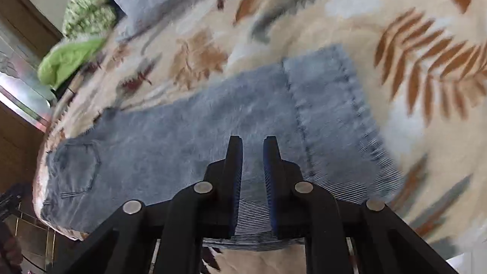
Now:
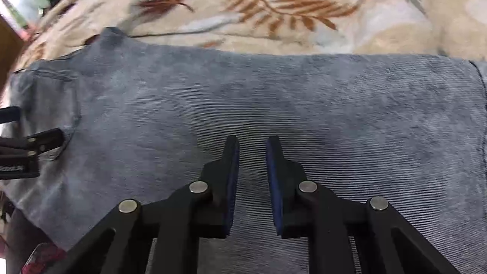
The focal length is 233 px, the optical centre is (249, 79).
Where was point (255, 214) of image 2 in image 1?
[181, 179]
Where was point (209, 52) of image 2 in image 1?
[156, 108]
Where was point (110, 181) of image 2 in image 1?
[122, 188]
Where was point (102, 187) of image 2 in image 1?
[119, 193]
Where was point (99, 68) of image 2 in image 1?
[106, 133]
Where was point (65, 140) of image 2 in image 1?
[93, 181]
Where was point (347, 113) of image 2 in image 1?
[209, 119]
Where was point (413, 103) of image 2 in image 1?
[236, 104]
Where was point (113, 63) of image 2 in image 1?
[113, 127]
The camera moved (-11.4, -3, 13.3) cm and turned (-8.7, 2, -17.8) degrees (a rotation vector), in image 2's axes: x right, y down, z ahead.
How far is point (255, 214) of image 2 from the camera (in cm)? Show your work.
Match in image 1: (181, 179)
Lens distortion: too large to triangulate
Depth by eye ≈ 11.5 cm
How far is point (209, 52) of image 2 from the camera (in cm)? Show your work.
Match in image 1: (156, 108)
Lens distortion: too large to triangulate
Depth by eye ≈ 18.2 cm
